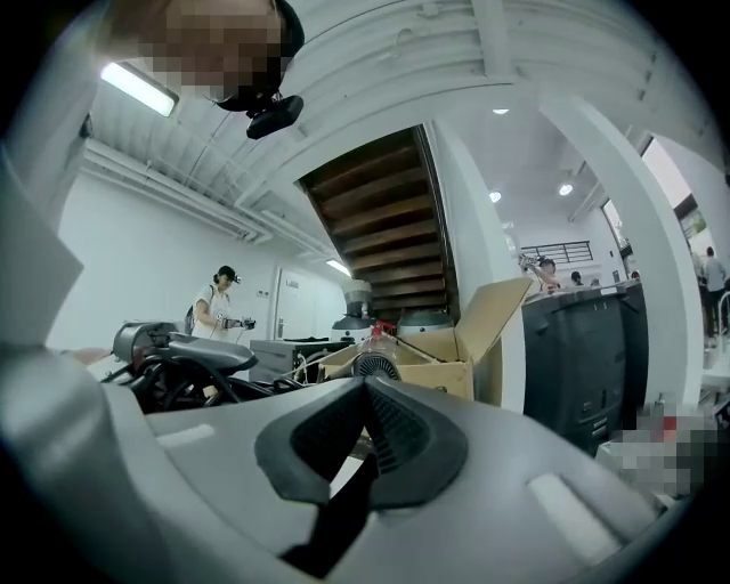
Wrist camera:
Of point (254, 291) and point (491, 329), which lies nearer to the camera? -> Point (491, 329).
Which one is more distant from the lens: point (427, 316) or point (246, 333)? -> Point (246, 333).
which of point (373, 264) and point (298, 309) does the camera see from farther away -> Point (298, 309).
What's the as-the-crow-flies distance from point (373, 264) to point (298, 309)? A rough figure will do. -> 176 cm.
How far off is point (366, 303) from whoever took this picture? A rough figure will do. -> 198 cm.
